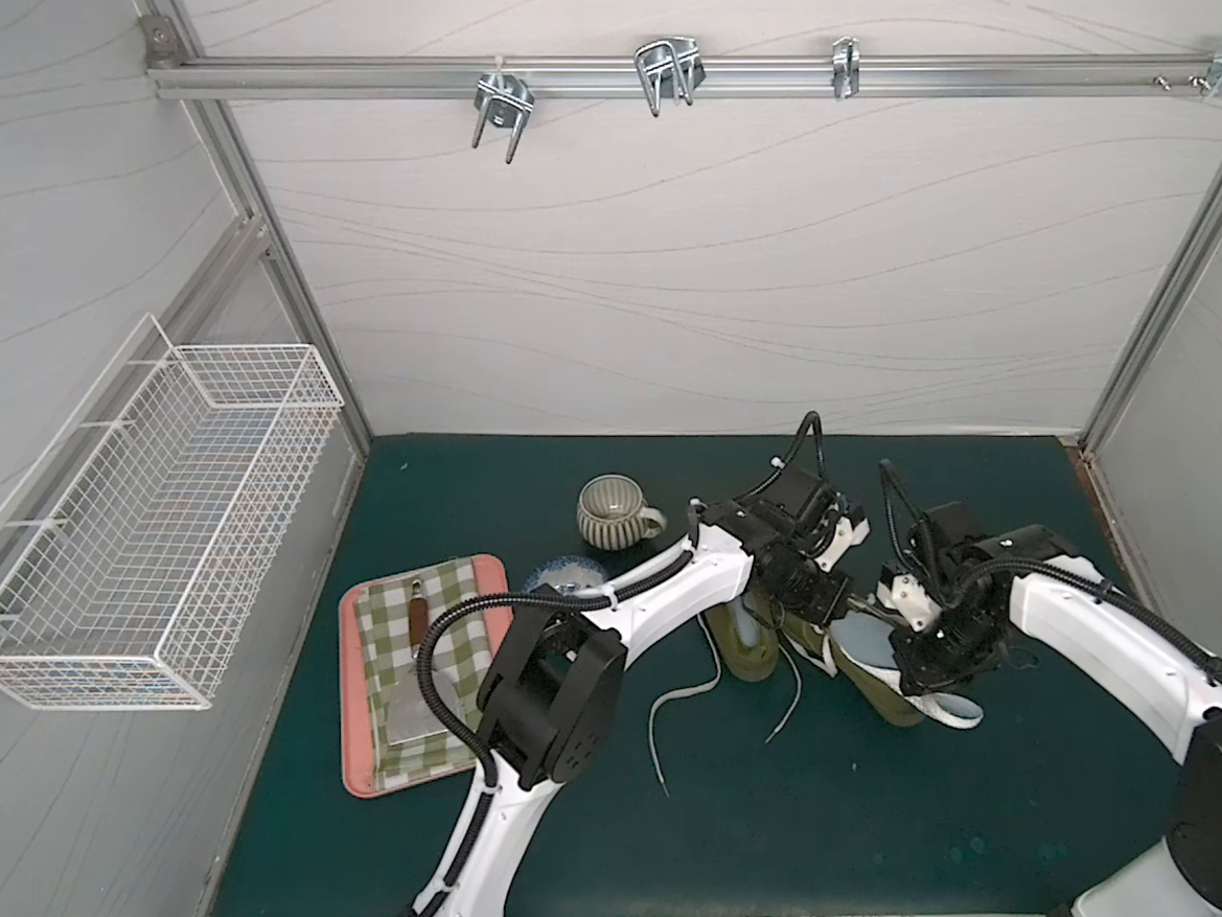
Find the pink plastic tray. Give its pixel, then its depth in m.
(489, 575), 1.063 m
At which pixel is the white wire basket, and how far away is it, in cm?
(131, 569), 69.2 cm
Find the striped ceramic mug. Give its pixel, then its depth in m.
(613, 510), 1.142 m
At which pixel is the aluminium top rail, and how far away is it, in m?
(1114, 71), 0.823 m
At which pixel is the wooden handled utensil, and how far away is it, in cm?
(418, 616), 100.7 cm
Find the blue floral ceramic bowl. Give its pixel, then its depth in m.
(561, 572), 1.031 m
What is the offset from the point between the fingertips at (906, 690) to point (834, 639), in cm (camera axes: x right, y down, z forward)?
-7.3, -4.9, 4.9
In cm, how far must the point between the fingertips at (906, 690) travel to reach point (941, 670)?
10.5
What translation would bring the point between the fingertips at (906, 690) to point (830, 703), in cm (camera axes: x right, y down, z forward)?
-7.3, 3.3, 7.5
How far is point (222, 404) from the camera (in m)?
0.82
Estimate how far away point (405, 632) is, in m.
0.99
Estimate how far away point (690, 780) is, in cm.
89.7
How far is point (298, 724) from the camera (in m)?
0.94
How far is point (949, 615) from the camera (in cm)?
72.4
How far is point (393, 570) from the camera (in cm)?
104.7
